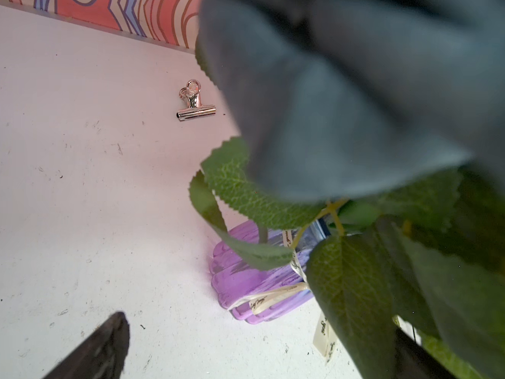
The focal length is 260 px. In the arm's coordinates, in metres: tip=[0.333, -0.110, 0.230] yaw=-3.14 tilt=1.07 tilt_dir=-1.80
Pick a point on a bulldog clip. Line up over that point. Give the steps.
Bulldog clip: at (195, 101)
Where the gripper would land: (163, 342)
Offset right in the image ≈ -0.001 m
Offset up in the image ≈ 0.317 m
Image right, in the arm's axes = (cos(yaw), sin(yaw)) = (cos(-3.14), sin(-3.14)) = (-1.000, -0.002)
Image up, in the arm's axes = (-sin(yaw), cos(yaw)) = (0.002, -1.000)
Move = offset right × image right + offset up × image up = -0.001 × (-1.000, -0.002) + 0.317 × (0.002, -1.000) = (0.002, -0.317) m
Goal = tip + move = (0.333, -0.110) + (0.002, -0.317) = (0.335, -0.427) m
Distance to move = √(0.002² + (-0.317)²) = 0.317 m
Already lined up (within 0.02 m)? 0.317 ≥ 0.02, so no
